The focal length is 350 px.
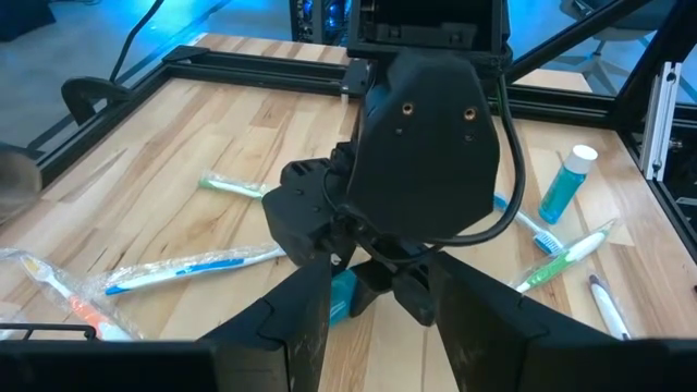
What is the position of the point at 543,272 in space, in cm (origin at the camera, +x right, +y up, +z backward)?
(18.7, -7.1, -33.9)

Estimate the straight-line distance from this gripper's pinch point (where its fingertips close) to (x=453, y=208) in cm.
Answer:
5.8

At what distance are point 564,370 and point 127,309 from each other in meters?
0.351

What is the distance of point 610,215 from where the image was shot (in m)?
0.404

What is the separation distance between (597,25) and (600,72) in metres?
2.205

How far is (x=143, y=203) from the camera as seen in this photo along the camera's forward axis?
0.396 meters

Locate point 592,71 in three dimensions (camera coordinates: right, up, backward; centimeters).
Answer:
(151.2, 79.9, -217.7)

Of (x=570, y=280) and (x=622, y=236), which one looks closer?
(x=570, y=280)

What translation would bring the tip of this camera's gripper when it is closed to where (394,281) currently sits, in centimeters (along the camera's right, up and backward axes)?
(1.9, -3.5, -12.4)

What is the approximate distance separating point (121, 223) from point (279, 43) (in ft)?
1.594

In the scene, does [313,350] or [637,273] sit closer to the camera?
[313,350]

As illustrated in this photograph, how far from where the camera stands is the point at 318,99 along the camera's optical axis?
563 millimetres

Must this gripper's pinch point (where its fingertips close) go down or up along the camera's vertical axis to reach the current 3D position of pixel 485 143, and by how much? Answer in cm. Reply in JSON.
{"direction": "up", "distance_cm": 4.2}

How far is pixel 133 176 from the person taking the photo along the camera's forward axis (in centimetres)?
42.5

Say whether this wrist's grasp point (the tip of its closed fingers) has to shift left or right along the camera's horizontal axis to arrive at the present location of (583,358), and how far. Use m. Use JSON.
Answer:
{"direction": "right", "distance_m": 0.021}

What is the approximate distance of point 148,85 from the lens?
21.69 inches

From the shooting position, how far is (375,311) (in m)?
0.313

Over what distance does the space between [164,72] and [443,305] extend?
647mm

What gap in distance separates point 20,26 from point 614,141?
388.3 cm

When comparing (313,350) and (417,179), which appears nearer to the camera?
(313,350)

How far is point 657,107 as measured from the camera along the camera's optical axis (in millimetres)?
450

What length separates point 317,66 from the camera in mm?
600

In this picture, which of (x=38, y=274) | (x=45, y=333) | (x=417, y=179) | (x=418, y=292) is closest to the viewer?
(x=417, y=179)

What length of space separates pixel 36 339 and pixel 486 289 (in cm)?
37.1

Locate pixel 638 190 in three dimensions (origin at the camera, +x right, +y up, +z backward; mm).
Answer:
(360, 12, -435)

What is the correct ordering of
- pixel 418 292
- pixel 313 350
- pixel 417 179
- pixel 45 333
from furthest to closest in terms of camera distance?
1. pixel 45 333
2. pixel 418 292
3. pixel 417 179
4. pixel 313 350

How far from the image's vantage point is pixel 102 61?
99.24 inches
